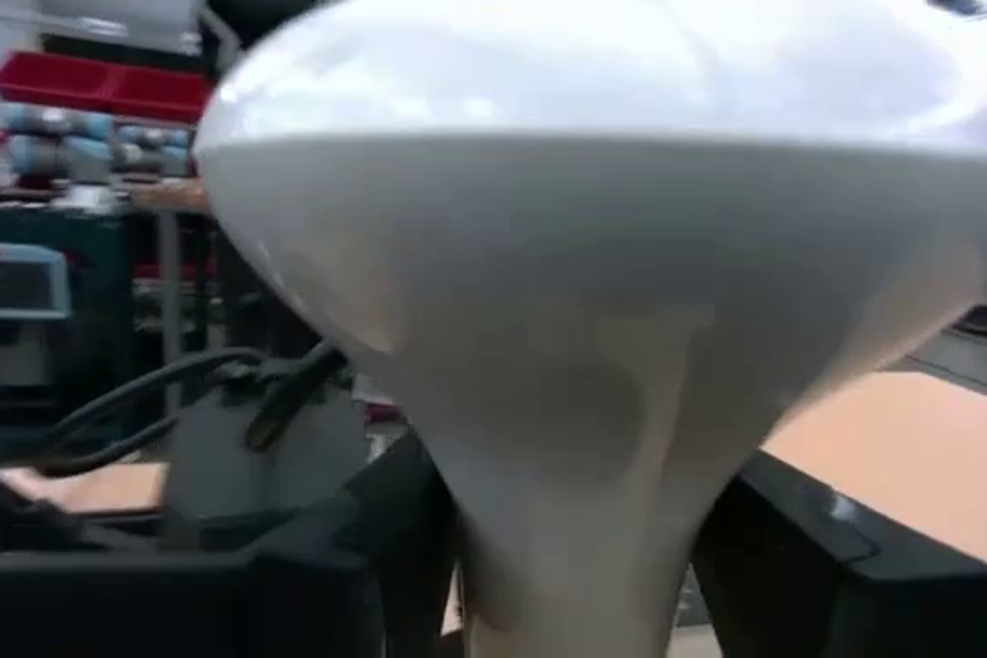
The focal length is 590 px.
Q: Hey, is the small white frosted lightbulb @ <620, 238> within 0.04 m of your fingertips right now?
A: no
